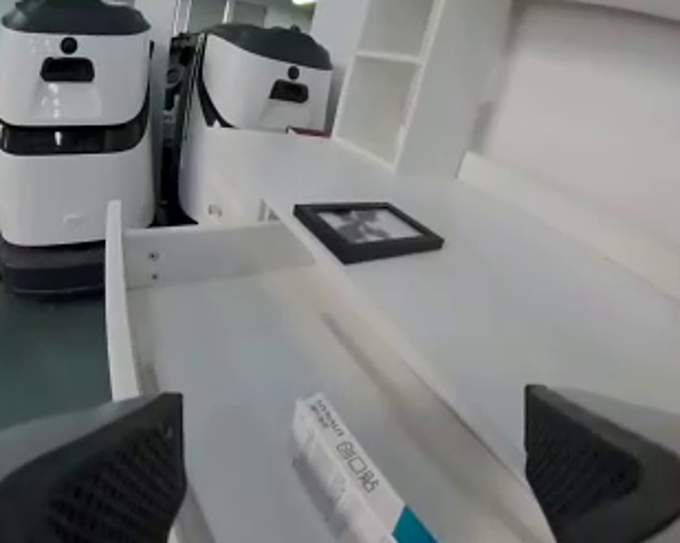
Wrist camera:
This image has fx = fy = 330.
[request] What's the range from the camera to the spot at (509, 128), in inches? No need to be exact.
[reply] Looks like 30in.
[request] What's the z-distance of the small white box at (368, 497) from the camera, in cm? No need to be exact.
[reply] Close to 17cm.
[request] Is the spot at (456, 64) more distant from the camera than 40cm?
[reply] yes
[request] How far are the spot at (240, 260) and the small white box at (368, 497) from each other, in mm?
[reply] Roughly 360mm in a straight line.
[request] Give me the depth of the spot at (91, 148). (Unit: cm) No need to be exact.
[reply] Maybe 90cm.
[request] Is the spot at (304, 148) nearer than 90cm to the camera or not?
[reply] yes
